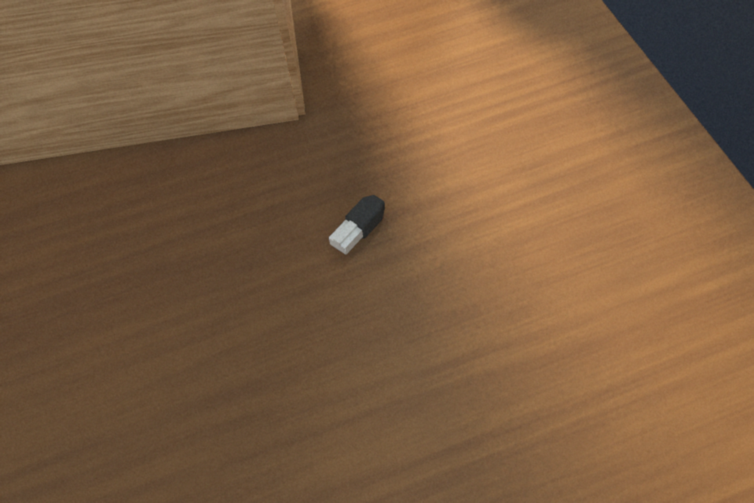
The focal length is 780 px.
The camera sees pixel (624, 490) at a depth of 36 cm.
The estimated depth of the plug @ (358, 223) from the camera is 43 cm.
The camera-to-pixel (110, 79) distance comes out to 43 cm.
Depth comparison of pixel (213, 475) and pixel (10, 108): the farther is pixel (10, 108).
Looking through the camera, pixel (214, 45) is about 42 cm away.
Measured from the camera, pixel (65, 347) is 41 cm away.
